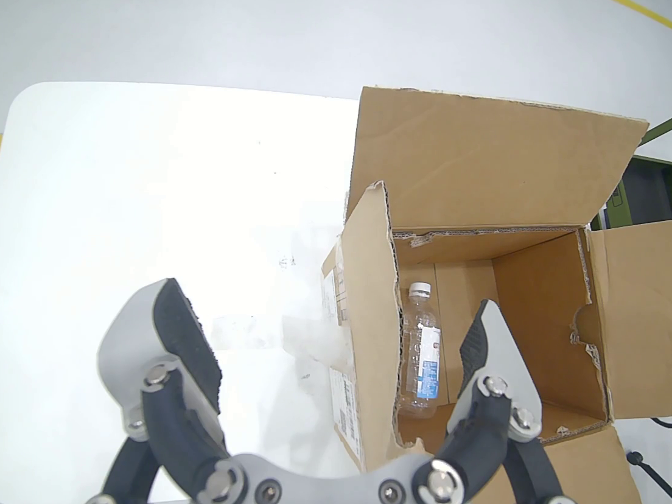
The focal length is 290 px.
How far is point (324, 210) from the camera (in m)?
0.448
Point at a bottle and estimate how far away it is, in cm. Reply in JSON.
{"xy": [418, 400], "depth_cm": 37.8}
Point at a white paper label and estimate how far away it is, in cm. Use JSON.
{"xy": [431, 336], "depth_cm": 39.2}
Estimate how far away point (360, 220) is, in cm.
21.9
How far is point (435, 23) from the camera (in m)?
1.313
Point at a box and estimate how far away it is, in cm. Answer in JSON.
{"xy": [493, 189], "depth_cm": 28.2}
